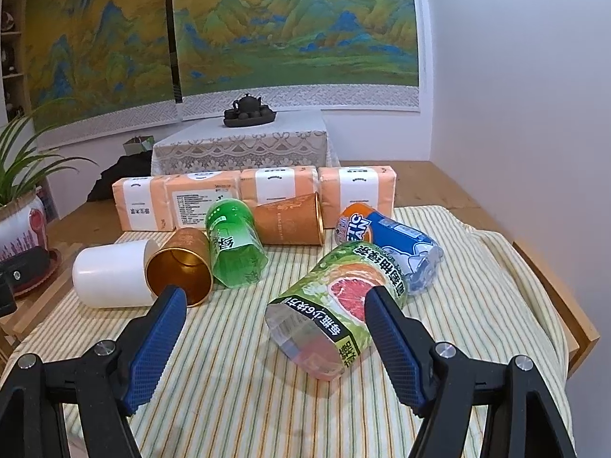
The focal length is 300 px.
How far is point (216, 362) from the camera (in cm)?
23.7
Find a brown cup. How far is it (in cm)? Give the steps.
Position in the image: (292, 221)
Edges: (285, 199), (291, 244)
Apparent size = √((291 − 285)² + (244 − 199)²) = 45 px
Actual size ≈ 5.9 cm
Distance = focal length × actual size / apparent size = 300 × 5.9 / 45 = 39.3 cm
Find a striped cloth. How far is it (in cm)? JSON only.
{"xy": [234, 421], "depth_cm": 18.2}
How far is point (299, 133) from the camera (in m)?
1.06
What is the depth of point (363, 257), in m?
0.23
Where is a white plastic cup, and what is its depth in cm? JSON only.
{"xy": [109, 275], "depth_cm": 27.0}
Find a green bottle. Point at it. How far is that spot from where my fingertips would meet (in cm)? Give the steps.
Where the fingertips would meet: at (276, 291), depth ≈ 12.9 cm
Green bottle: at (239, 260), depth ≈ 31.7 cm
Ahead = object depth − fingertip depth = 31.7 − 12.9 = 18.8 cm
Right of the fingertips ≈ -3.9 cm
Down from the fingertips ≈ 1.8 cm
Total distance = √(ahead² + right² + down²) = √(18.8² + (-3.9)² + 1.8²) = 19.3 cm
